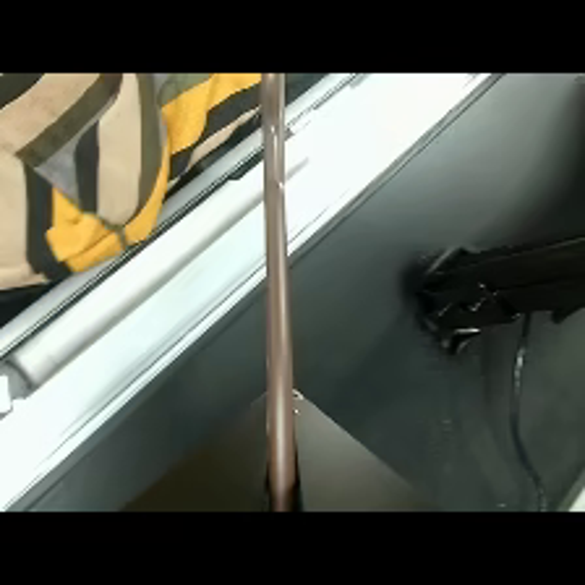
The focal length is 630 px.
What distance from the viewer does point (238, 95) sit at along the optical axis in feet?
1.362

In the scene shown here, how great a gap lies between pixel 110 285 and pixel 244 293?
82mm

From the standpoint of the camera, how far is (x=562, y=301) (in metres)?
0.334

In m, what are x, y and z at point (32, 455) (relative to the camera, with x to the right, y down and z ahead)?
(-0.132, 0.084, 0.344)

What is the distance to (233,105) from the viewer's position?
413 millimetres

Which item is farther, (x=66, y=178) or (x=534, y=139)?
(x=534, y=139)

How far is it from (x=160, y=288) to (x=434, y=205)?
0.209 metres

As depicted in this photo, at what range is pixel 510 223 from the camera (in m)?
0.481

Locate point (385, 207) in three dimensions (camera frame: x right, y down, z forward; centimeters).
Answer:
(7.9, -6.7, 44.0)

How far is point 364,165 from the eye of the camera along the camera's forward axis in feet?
1.457

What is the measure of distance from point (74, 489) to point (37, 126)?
0.204m

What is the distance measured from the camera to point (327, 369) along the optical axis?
40.9 centimetres

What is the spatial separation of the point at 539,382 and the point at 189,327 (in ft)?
0.898

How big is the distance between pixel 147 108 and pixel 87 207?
2.81 inches

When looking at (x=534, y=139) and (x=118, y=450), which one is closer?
(x=118, y=450)

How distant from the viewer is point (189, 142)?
1.311 ft

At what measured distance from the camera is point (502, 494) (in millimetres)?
452

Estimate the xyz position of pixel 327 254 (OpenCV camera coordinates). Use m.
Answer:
(0.037, -0.032, 0.420)

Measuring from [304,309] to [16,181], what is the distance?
18.8 centimetres

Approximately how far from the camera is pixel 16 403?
347mm
